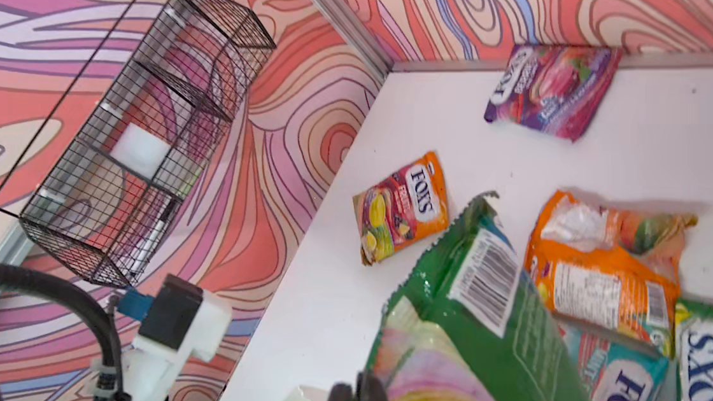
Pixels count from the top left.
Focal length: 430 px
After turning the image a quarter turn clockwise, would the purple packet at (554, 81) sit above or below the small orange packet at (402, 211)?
below
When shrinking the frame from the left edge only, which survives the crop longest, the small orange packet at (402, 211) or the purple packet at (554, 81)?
the purple packet
